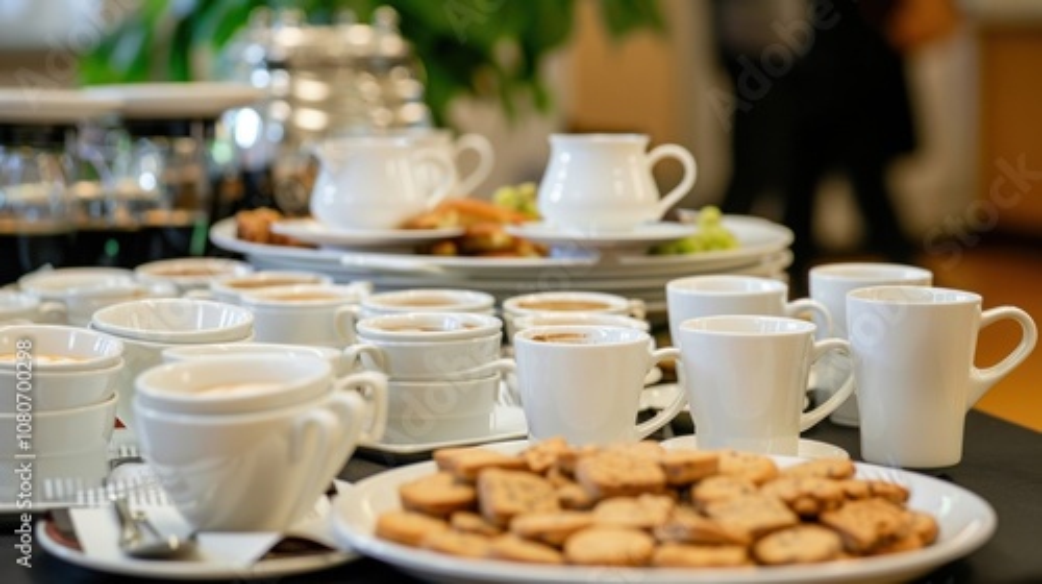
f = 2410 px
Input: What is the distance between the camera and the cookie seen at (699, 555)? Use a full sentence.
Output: The depth of the cookie seen at (699, 555) is 1.08 m.
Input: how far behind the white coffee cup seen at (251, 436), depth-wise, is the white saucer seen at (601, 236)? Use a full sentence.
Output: The difference in camera distance, the white saucer seen at (601, 236) minus the white coffee cup seen at (251, 436), is 0.55 m.
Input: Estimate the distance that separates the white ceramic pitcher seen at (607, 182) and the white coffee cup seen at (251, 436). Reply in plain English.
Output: Straight-line distance, the white ceramic pitcher seen at (607, 182) to the white coffee cup seen at (251, 436): 0.63 m.
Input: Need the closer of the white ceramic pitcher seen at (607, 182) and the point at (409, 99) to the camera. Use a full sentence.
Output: For the white ceramic pitcher seen at (607, 182) versus the point at (409, 99), closer to the camera is the white ceramic pitcher seen at (607, 182).
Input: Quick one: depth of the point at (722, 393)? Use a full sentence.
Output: The point at (722, 393) sits 1.30 m from the camera.
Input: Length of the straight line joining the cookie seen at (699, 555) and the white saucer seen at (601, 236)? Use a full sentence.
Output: Measured point to point, the cookie seen at (699, 555) and the white saucer seen at (601, 236) are 0.63 m apart.
